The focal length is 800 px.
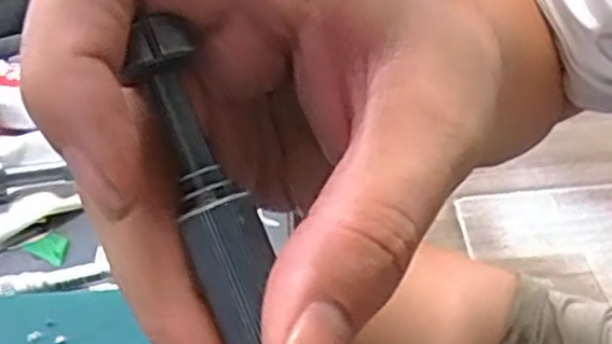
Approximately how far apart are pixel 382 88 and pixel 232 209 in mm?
45

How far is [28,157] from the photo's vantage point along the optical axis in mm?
318

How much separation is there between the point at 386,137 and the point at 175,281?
0.175 feet

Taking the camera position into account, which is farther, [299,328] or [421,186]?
[421,186]

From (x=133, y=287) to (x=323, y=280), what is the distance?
4.0 cm

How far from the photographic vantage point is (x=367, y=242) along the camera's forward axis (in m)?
0.151

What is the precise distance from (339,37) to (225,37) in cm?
2.5

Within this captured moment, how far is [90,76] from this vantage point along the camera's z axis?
0.140 metres

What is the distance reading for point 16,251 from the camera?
29.4 cm

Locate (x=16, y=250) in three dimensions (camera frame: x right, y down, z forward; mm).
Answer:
(-107, 29, 295)

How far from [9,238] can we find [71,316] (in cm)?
7.6

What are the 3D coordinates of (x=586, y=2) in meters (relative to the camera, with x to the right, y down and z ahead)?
(0.127, -0.077, 0.362)

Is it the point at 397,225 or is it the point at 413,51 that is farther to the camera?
the point at 413,51

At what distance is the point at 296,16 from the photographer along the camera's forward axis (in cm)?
16.9

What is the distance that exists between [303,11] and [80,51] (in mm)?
50

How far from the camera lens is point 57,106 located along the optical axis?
0.138m

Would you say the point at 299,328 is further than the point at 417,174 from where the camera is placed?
No

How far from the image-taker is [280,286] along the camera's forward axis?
0.147 meters

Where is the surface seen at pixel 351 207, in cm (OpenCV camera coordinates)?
(0.9, 0.7, 15.5)

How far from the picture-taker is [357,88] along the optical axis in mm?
177

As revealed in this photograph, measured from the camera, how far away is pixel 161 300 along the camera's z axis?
15.8 centimetres
